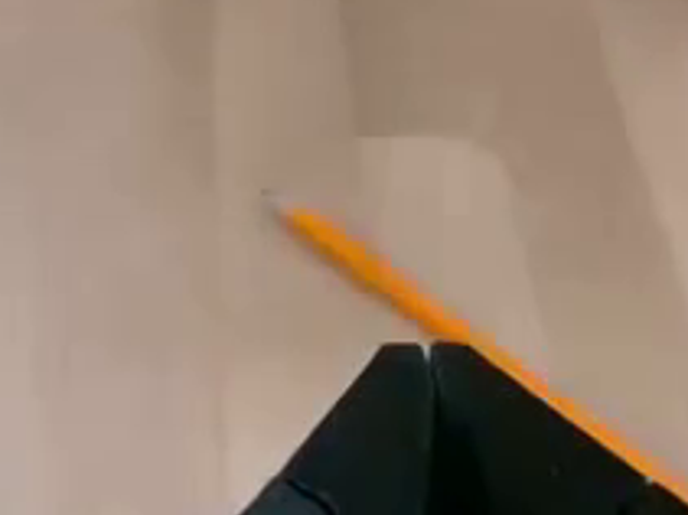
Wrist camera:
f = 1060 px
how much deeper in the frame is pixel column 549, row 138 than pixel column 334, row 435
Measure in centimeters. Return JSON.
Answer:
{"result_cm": 27.7}
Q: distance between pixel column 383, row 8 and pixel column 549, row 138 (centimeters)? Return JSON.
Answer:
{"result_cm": 8.1}
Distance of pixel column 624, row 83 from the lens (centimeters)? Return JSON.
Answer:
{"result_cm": 37.7}
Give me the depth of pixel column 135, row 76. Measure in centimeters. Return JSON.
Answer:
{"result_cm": 36.1}
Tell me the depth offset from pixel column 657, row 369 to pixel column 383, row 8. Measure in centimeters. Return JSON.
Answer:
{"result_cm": 7.6}
